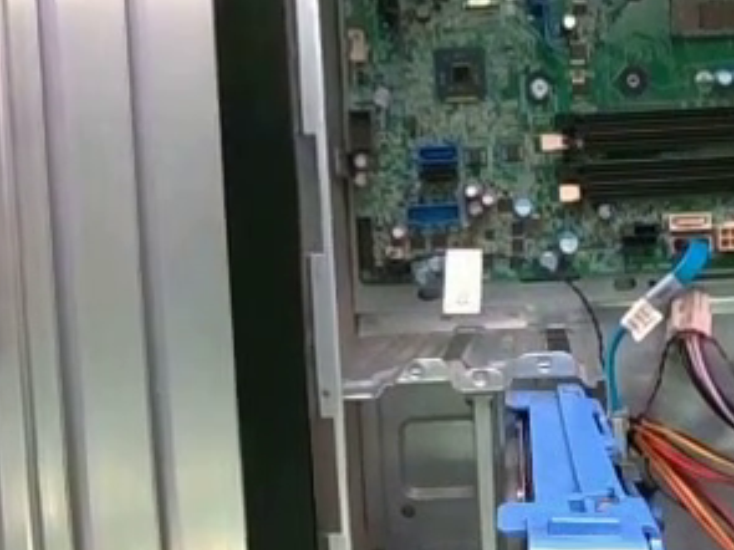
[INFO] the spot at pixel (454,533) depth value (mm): 436
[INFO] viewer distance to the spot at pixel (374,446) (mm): 439
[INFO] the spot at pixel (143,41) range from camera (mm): 449
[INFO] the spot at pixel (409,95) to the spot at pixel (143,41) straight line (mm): 126
